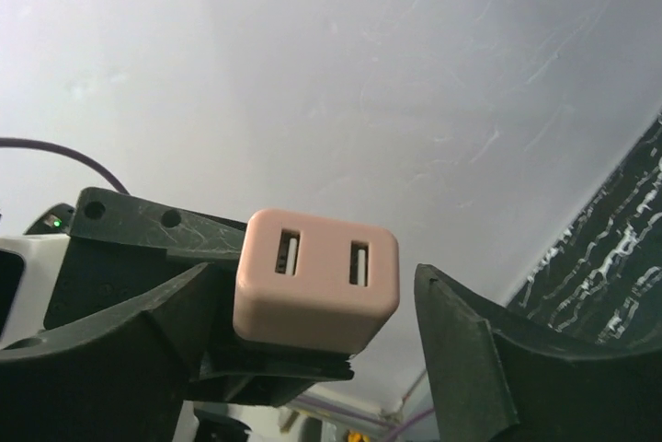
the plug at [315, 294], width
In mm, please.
That'd be about 39 mm.

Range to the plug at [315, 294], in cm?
It's 9.4 cm away.

